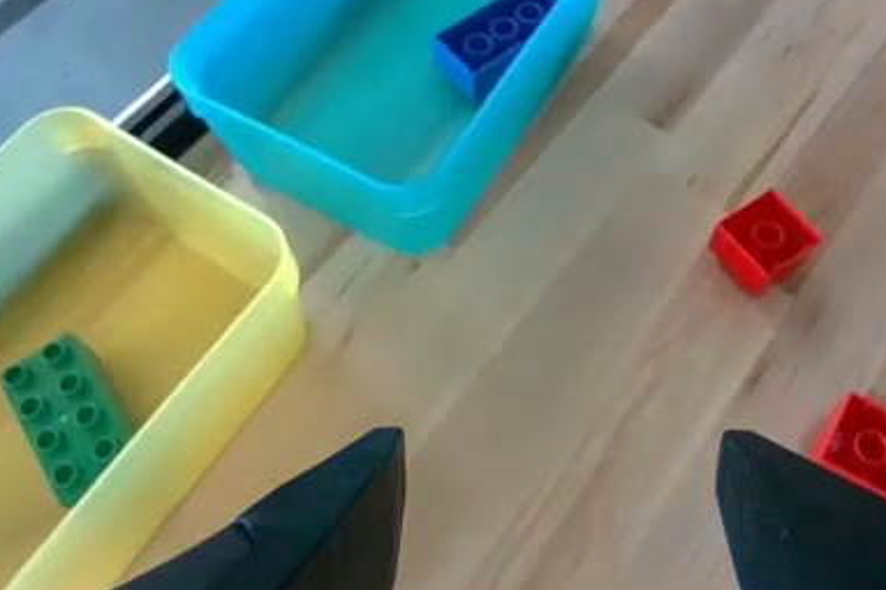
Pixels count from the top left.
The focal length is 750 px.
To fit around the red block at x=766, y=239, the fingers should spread 37 mm.
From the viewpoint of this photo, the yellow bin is 330 mm away.
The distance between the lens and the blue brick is 352 mm.
